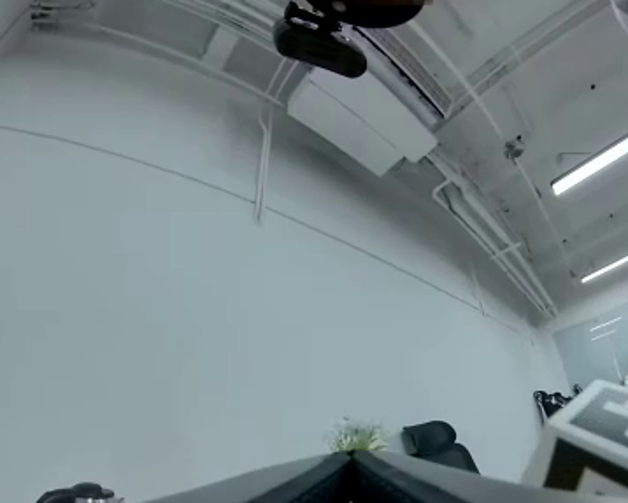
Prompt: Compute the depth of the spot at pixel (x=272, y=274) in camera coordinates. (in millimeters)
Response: 1096 mm

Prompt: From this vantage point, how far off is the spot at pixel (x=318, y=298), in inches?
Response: 46 in

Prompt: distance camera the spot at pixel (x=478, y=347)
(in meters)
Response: 1.90 m

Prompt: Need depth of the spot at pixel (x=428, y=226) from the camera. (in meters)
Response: 2.63 m

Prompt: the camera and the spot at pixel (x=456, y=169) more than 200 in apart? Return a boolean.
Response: false

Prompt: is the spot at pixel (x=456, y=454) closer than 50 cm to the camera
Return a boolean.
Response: false

